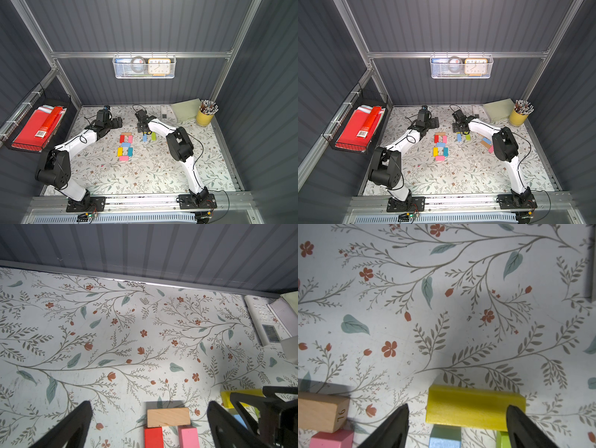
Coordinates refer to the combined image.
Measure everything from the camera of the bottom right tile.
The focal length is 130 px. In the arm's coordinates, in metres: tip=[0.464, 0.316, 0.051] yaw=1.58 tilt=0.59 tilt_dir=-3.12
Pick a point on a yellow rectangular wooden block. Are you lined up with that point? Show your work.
Yellow rectangular wooden block: pixel (475, 407)
Going straight down, the gripper lands at: (460, 402)
Error right in the picture ≈ 0.014 m
Error up in the picture ≈ -0.003 m
Picture right, in the arm's axes = (cos(yaw), sin(yaw)) = (cos(1.58), sin(1.58)) = (-0.009, 1.000)
Picture up, in the arm's axes = (-sin(yaw), cos(yaw)) = (-1.000, -0.009)
Move = error right * picture right + error up * picture up = 0.014 * (-0.009, 1.000) + (-0.003) * (-1.000, -0.009) = (0.003, 0.014) m
Goal = tip + move = (0.464, 0.316) + (0.003, 0.014) = (0.467, 0.330) m
Distance to move = sqrt(0.003^2 + 0.014^2) = 0.014 m
Lined up (within 0.02 m)? 0.014 < 0.02, so yes
